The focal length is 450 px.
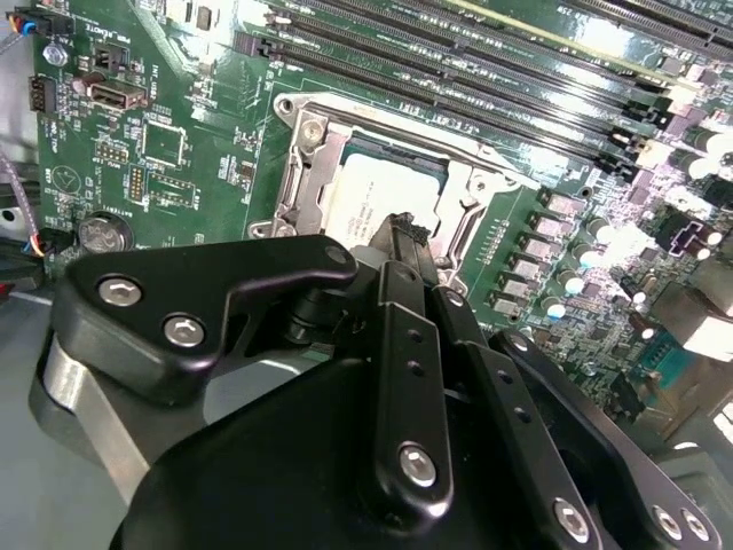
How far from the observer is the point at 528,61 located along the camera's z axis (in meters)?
0.161

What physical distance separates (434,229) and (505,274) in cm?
4.1

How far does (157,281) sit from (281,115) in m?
0.115

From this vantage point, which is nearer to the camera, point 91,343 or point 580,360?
point 91,343

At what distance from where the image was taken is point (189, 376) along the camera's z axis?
0.068 meters

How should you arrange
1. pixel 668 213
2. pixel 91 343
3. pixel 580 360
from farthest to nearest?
1. pixel 580 360
2. pixel 668 213
3. pixel 91 343

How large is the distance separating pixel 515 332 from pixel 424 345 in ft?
0.148

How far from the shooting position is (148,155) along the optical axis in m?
0.186

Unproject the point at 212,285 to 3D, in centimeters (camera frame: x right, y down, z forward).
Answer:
(-2.8, 0.2, 8.3)

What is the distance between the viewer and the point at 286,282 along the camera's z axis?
0.097 metres

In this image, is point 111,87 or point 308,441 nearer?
point 308,441

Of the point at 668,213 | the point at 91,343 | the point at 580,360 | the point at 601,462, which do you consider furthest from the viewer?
the point at 580,360

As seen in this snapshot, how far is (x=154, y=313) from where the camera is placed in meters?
0.072

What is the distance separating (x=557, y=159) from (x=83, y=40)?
18.6cm

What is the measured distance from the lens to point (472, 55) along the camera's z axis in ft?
0.526

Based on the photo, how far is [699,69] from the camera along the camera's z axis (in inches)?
6.36

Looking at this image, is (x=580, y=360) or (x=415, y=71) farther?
(x=580, y=360)

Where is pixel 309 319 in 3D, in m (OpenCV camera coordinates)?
(-0.013, 0.011, 0.108)

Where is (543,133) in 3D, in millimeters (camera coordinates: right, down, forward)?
(68, -53, 173)

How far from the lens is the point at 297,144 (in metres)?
0.177

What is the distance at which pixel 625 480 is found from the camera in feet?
0.281

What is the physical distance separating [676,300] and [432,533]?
0.189m

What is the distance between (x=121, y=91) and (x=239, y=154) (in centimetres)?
4.6
